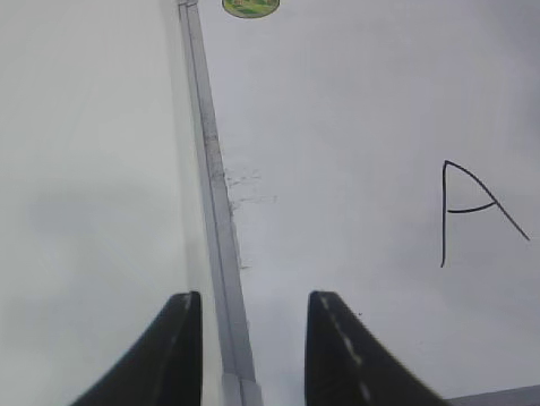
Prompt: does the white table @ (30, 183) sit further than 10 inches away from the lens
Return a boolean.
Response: true

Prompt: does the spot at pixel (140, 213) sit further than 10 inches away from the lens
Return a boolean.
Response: true

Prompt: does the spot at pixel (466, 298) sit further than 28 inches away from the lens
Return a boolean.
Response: false

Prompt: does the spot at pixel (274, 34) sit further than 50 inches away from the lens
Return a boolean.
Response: false

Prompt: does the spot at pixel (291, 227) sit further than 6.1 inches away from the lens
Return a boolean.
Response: true

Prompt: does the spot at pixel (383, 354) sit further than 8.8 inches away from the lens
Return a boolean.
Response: false

